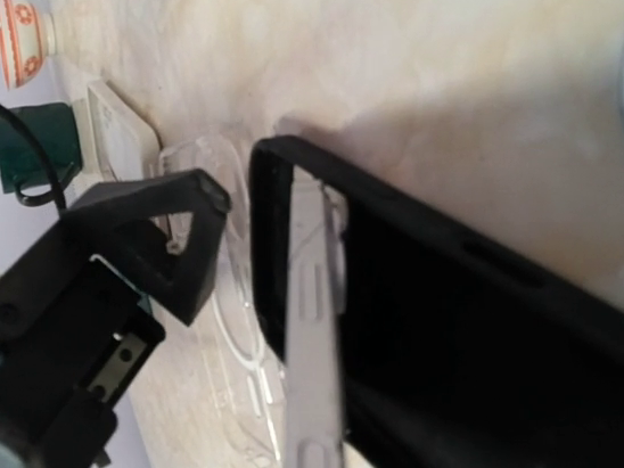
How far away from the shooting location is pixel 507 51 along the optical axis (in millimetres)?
102

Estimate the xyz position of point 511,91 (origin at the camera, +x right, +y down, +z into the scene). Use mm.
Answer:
(37, -26, 103)

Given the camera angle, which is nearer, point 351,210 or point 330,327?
point 330,327

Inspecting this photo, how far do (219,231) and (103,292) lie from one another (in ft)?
0.23

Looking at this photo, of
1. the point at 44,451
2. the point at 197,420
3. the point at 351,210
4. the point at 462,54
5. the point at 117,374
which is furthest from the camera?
the point at 197,420

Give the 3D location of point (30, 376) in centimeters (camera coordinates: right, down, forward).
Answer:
(-10.1, 5.1, 19.2)

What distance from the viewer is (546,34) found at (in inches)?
3.68

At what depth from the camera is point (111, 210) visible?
0.20 meters

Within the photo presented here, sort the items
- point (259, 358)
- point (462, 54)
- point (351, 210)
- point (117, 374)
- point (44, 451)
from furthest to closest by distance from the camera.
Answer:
point (259, 358)
point (117, 374)
point (44, 451)
point (351, 210)
point (462, 54)

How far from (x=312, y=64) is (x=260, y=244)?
60 millimetres

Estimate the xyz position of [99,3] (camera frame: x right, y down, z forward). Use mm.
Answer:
(-148, -161, 377)

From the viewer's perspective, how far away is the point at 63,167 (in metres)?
0.57

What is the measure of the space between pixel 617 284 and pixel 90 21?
1.399ft

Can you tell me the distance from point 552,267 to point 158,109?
242 millimetres

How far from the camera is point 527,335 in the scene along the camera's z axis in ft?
0.34

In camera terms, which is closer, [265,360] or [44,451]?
[44,451]

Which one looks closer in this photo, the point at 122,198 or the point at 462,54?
the point at 462,54

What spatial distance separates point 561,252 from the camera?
0.10m

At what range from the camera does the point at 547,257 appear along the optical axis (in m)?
0.10

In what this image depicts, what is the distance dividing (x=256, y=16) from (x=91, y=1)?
10.92 inches

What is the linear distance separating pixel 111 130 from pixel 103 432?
0.26m

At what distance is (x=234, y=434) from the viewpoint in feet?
1.01

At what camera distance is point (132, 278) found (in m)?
0.23
